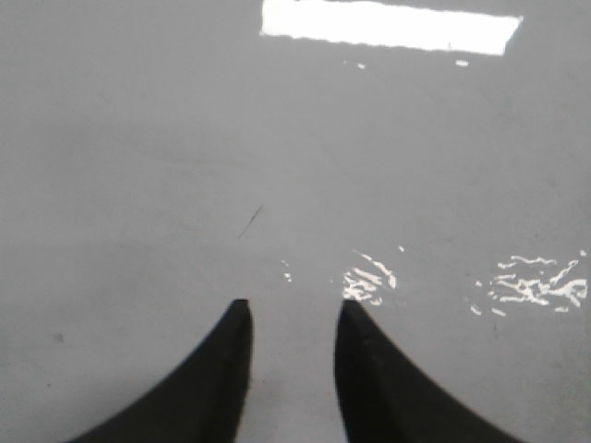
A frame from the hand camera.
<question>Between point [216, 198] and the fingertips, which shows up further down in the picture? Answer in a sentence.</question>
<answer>The fingertips are further down in the picture.</answer>
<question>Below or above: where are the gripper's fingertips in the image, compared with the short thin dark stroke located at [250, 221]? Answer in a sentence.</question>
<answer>In the image, the gripper's fingertips are below the short thin dark stroke located at [250, 221].</answer>
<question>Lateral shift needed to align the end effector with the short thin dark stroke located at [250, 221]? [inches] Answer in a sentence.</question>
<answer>To line the gripper up with the short thin dark stroke located at [250, 221], it needs to move 0.7 inches left.</answer>
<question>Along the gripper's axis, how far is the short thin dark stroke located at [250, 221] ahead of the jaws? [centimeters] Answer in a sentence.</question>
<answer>The remaining forward travel before the fingers are even with the short thin dark stroke located at [250, 221] is 8.4 centimeters.</answer>
